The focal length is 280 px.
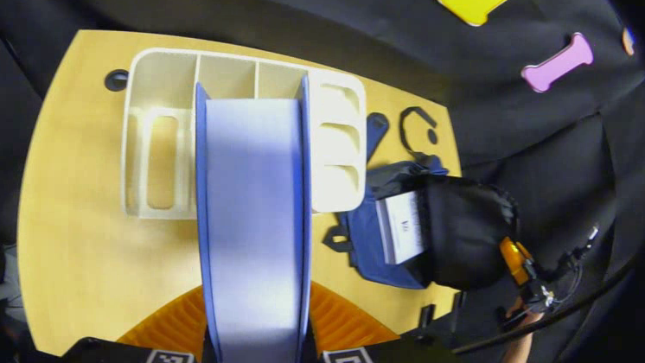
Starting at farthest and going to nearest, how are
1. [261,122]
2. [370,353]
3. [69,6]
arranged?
[69,6] > [261,122] > [370,353]

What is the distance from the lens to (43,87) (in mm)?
370

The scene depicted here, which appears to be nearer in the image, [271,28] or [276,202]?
[276,202]

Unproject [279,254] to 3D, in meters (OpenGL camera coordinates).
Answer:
(-0.015, -0.031, -0.098)

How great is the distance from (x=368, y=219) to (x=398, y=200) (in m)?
0.08

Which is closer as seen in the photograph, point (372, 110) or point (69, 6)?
point (69, 6)

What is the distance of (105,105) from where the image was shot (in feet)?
1.12

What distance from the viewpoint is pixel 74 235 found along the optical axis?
285mm

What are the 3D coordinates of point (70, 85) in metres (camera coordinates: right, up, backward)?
(-0.441, 0.195, -0.305)

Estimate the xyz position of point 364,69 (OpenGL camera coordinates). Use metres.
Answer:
(0.115, 0.306, -0.619)

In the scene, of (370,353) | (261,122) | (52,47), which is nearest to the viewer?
(370,353)

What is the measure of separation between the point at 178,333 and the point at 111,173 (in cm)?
38.5

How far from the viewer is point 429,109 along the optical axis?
761 mm

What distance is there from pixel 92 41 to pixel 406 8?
63.9cm

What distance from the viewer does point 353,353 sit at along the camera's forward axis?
7.4cm

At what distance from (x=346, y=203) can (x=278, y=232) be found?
0.31m

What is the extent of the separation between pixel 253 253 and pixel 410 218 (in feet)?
1.76

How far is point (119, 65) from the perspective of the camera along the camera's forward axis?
36.1 cm

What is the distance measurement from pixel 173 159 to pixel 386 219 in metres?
0.43

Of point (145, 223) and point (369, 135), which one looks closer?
point (145, 223)

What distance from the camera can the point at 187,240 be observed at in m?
0.39

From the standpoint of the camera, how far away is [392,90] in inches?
27.45

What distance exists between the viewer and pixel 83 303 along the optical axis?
26.7cm
